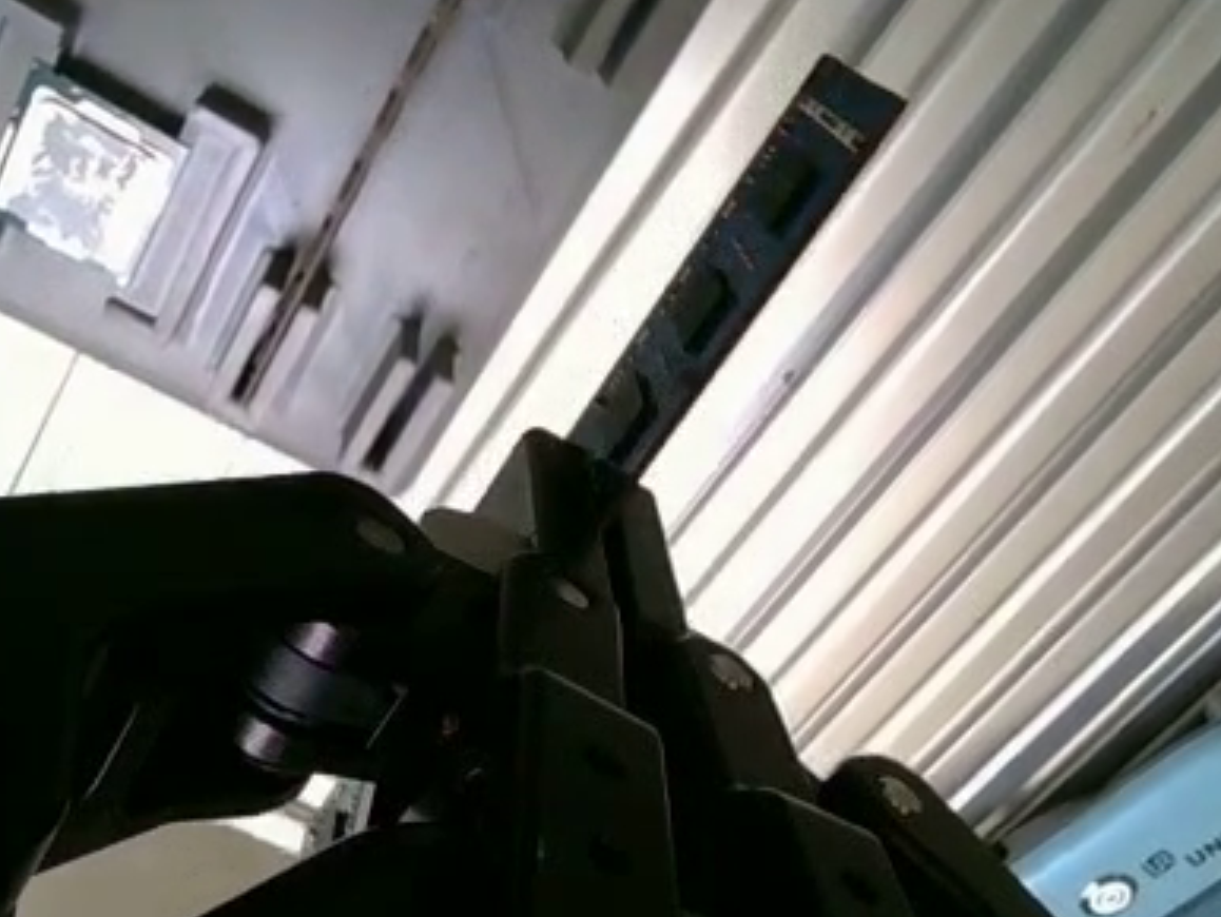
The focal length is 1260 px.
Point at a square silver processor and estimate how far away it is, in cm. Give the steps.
Pixel: (80, 175)
Edges: (3, 137), (161, 216)
Size in pixels = √((161 - 3)² + (216 - 137)²) = 177 px
Actual size ≈ 3.8 cm
Distance from the camera = focal length × actual size / size in pixels = 1260 × 3.8 / 177 = 27.1 cm
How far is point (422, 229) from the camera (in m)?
0.30
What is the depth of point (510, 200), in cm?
30.0
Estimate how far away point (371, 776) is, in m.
0.11
